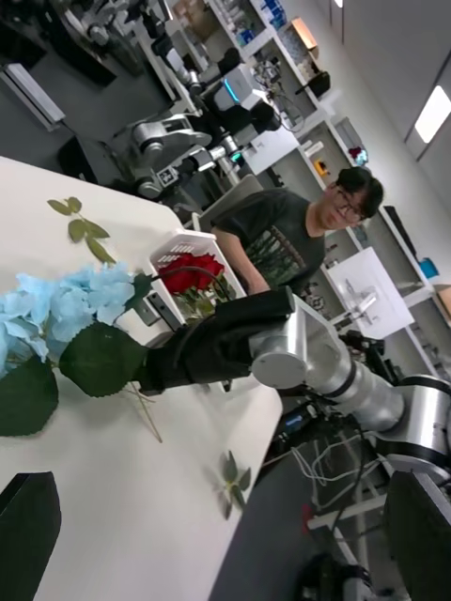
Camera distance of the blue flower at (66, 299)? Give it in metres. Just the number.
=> 0.43
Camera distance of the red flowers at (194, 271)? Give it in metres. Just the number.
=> 0.81
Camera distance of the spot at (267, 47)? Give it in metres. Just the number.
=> 5.44
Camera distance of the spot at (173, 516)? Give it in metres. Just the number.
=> 0.51
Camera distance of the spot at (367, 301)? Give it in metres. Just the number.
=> 2.87
